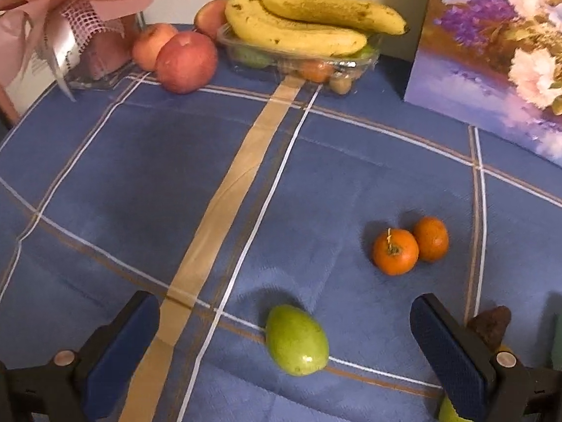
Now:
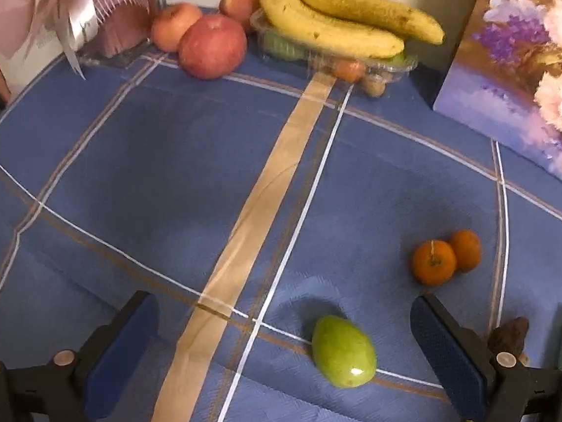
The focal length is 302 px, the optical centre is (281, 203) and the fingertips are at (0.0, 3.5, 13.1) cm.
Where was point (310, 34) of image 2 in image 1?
[271, 40]
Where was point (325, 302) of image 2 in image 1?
[284, 292]
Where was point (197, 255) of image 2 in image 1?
[166, 251]
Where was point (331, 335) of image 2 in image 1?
[279, 323]
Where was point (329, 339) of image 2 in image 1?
[277, 327]
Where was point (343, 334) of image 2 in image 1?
[290, 322]
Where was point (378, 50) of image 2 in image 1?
[339, 48]
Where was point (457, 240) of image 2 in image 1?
[420, 227]
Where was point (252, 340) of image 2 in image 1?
[214, 328]
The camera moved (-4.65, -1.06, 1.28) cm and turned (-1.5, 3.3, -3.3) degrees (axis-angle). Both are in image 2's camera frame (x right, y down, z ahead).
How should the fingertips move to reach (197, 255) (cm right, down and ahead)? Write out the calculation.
Same point in image 1: (166, 251)
Lens distortion: too large to triangulate
Estimated depth ≈ 21.6 cm
Right of the camera ≈ -6.3 cm
Down from the camera ≈ 3.8 cm
From the fingertips = (right, down, depth) − fingertips = (-6.3, 3.8, 21.6) − (0.0, 3.5, 13.1) = (-6.3, 0.3, 8.5) cm
Would closing now pinch that exact spot? no
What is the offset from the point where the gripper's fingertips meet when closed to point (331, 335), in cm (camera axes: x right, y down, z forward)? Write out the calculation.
Same point in image 1: (279, 323)
Lens distortion: noticeable, but triangulation still works here
With the camera's turn undone = (279, 323) rotated by (1.5, -3.3, 3.3) degrees = (255, 313)
Parallax in x = 255 − 331 = -76 px
Pixels from centre = 255 − 281 = -26 px
Depth = (focal length × move right − pixels from centre × move ahead) / parallax = (302 × (-4.65) − (-26) × 1.28) / (-76) = (-1404.3 − (-33.28)) / (-76) = -1371.02 / (-76) = 18.0 cm
Right of the camera ≈ 3.2 cm
Down from the camera ≈ 8.5 cm
From the fingertips = (right, down, depth) − fingertips = (3.2, 8.5, 18.0) − (0.0, 3.5, 13.1) = (3.2, 5.0, 4.9) cm
Would closing now pinch that exact spot? no
